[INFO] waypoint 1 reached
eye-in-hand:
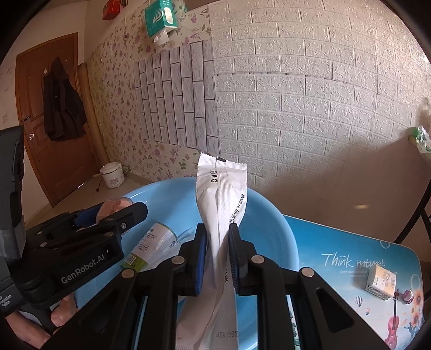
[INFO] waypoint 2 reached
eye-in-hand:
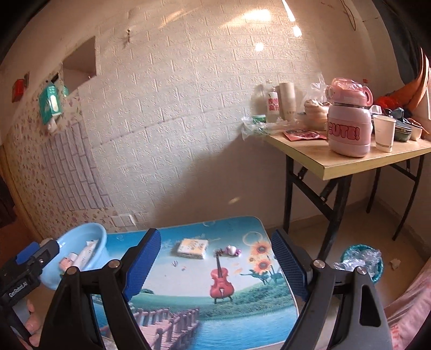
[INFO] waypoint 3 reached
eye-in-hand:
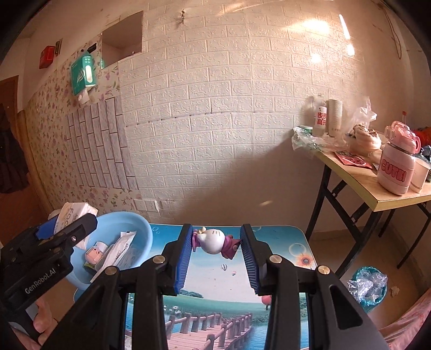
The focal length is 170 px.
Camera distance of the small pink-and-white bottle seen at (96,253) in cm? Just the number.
29.3
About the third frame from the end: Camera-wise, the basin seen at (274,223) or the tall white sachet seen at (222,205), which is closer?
tall white sachet
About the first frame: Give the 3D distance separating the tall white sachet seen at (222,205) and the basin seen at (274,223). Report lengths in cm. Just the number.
8.6
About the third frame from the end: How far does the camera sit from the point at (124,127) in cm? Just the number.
120.9
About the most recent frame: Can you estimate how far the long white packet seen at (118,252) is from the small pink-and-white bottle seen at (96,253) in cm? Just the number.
6.6
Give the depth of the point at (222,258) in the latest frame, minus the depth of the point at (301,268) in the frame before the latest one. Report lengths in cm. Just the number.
30.6
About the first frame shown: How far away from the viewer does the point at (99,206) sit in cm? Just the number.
15.0
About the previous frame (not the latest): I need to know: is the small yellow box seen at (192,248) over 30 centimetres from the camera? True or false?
true
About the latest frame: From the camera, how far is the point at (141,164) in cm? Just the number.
88.6
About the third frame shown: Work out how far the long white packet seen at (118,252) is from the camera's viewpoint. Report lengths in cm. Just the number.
30.9
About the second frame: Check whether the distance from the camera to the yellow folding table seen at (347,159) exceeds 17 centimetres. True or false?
true
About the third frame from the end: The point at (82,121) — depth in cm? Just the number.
136.3
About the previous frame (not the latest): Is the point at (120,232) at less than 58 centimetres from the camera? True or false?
false
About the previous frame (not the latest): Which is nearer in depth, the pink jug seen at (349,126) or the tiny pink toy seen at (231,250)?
pink jug
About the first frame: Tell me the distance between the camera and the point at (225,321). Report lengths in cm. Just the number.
7.1
